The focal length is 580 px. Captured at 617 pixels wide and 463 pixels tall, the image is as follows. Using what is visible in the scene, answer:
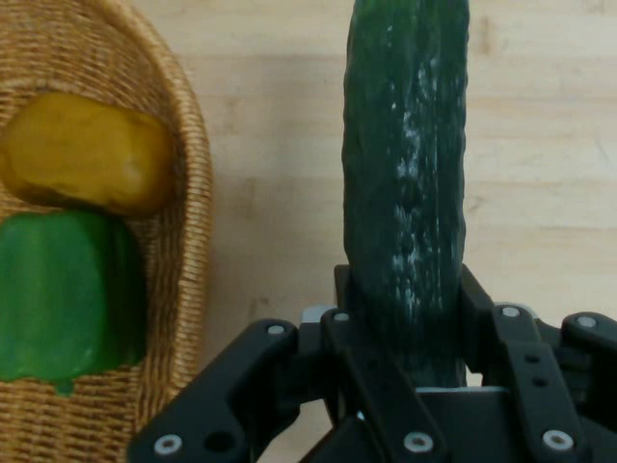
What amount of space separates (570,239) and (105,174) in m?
0.234

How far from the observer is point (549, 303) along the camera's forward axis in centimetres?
30.0

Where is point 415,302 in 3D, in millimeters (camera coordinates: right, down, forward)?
(30, 20, 162)

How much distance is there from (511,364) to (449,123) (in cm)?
7.2

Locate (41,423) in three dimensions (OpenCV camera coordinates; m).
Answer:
(-0.140, 0.102, 0.310)

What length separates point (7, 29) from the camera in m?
0.329

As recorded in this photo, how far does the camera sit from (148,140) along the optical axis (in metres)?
0.284

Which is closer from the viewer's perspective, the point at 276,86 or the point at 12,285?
the point at 12,285

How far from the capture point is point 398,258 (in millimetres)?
162

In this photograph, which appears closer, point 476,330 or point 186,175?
point 476,330

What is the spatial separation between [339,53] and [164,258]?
0.492 feet

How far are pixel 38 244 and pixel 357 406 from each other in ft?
0.651

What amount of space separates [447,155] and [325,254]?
0.160m

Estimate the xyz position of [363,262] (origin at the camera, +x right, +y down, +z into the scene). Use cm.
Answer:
(1.6, 0.9, 16.7)

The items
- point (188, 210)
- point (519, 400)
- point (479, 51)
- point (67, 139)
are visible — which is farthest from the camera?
point (479, 51)

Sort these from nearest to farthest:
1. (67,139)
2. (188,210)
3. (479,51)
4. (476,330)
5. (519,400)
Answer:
(519,400) < (476,330) < (188,210) < (67,139) < (479,51)

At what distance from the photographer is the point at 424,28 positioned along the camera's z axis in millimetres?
156

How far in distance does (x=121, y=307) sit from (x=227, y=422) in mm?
184

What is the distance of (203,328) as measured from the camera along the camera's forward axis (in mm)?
316

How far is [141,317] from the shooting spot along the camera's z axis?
0.299 m

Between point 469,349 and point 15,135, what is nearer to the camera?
point 469,349

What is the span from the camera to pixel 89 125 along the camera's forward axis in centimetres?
28.0

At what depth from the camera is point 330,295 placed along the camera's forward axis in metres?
0.312
